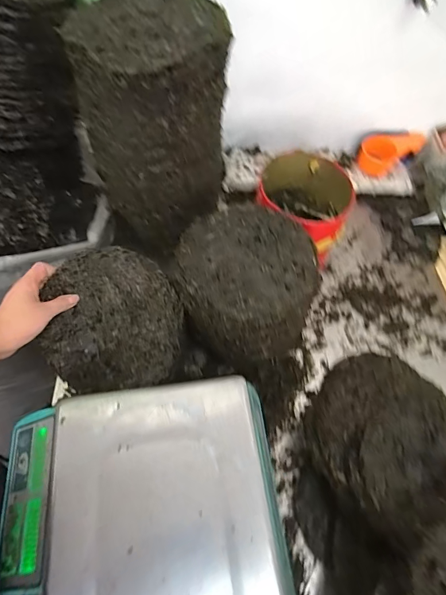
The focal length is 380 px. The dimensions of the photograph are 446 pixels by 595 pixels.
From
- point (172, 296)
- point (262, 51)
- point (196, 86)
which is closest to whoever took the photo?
point (196, 86)

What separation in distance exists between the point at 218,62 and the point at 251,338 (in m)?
0.362

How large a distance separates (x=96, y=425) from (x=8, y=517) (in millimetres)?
159

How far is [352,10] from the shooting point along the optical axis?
0.692 m

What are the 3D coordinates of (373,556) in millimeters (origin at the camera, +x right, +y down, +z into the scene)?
(185, 318, 455)

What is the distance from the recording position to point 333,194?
75.5 centimetres

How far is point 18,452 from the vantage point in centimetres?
48.1

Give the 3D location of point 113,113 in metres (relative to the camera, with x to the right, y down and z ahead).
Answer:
(-0.142, -0.238, 0.500)

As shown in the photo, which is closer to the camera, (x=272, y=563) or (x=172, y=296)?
(x=272, y=563)

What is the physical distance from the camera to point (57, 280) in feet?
1.635

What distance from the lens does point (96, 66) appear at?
0.439 metres

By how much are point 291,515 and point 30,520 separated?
354 millimetres

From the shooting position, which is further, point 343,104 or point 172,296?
point 343,104

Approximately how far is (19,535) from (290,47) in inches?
35.37

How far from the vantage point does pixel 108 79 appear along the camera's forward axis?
0.441 meters

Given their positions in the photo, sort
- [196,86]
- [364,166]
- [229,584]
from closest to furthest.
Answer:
[229,584] → [196,86] → [364,166]

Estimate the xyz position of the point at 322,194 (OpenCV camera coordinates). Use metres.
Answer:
(0.194, -0.199, 0.750)

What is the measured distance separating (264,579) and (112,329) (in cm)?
34.9

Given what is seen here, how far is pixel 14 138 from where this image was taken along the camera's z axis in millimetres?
611

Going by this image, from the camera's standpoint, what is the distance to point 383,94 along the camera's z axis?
2.617 feet

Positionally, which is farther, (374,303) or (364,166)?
(364,166)

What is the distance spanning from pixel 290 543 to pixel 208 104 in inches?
24.61

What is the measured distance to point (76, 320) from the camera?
0.512 m
